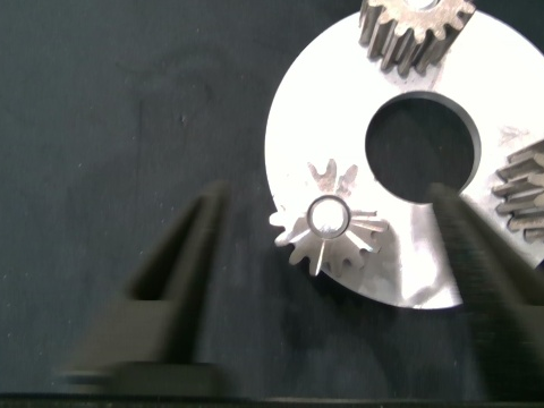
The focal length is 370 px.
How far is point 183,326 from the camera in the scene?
0.078m

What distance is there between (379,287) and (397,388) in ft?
0.145

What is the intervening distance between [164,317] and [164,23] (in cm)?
15.8

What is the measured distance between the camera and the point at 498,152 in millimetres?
155

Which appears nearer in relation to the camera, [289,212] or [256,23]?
[289,212]

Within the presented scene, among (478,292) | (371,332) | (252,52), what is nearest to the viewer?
(478,292)

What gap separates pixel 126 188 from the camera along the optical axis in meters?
0.173

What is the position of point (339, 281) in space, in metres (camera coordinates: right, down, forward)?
(0.029, 0.033, 0.155)

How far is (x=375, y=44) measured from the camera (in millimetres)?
155

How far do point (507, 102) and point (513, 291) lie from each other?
0.372 feet

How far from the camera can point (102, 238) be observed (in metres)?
0.171

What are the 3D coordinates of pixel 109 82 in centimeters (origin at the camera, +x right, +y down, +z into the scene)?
(-7.8, -5.8, 18.1)

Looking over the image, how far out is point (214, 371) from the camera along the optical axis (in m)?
0.064

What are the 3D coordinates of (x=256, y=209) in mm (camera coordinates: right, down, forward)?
(-7, 2, 168)

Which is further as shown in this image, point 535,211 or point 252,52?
point 252,52

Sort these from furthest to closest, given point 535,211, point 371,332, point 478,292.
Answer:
point 371,332 → point 535,211 → point 478,292

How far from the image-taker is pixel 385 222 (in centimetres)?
15.4

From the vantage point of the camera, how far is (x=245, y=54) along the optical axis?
0.582ft

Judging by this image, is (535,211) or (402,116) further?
(402,116)

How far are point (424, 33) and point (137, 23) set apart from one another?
134 mm

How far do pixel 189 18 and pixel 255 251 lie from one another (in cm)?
11.7

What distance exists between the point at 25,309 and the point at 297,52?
0.562 ft

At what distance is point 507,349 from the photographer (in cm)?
7.7
